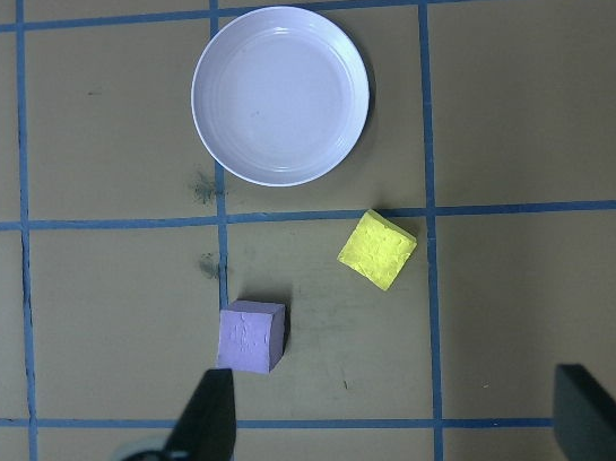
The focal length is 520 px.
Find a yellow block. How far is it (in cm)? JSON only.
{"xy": [380, 246], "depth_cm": 53.4}
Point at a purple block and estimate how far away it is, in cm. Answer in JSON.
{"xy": [251, 325], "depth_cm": 54.4}
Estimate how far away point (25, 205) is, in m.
0.626
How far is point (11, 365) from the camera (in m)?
0.626
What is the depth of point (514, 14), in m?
0.582
